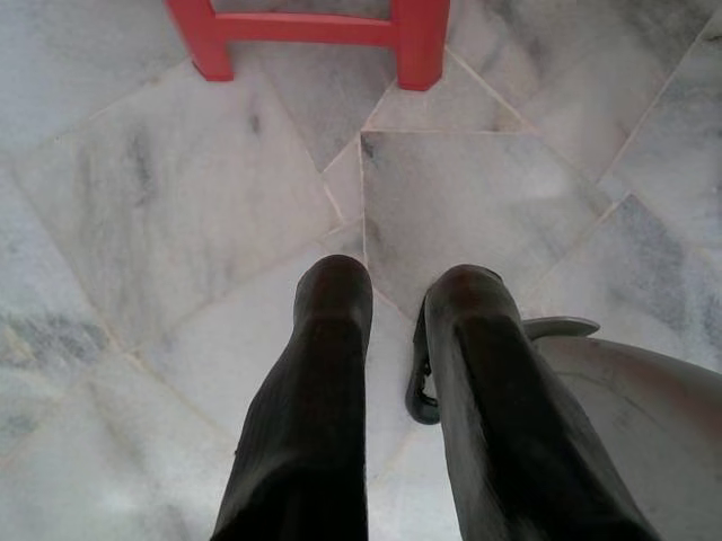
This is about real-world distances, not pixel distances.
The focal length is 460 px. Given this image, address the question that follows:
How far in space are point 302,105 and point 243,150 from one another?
0.105m

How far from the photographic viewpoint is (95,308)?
0.647m

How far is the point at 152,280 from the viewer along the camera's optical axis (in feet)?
2.119

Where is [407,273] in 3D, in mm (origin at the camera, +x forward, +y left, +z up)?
(638, -59, -4)

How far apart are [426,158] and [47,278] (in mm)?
563

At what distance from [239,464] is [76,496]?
763 millimetres

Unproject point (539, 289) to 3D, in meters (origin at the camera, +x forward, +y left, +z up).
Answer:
(0.636, -0.241, -0.025)

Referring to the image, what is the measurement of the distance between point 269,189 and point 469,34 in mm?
354

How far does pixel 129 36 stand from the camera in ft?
2.112

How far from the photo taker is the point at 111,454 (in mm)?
649

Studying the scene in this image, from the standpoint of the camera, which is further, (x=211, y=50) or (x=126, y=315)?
(x=126, y=315)

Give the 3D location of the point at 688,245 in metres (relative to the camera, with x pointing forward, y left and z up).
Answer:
(0.633, -0.449, 0.036)

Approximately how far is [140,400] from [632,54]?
2.764 feet

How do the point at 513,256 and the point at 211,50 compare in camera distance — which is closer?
the point at 211,50

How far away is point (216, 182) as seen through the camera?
0.643 m

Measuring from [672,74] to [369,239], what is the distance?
479mm

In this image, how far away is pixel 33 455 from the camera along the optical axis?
0.651m

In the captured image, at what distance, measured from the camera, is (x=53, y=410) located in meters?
0.649

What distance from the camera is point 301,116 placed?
2.096 feet

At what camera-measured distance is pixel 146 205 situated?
2.120 ft
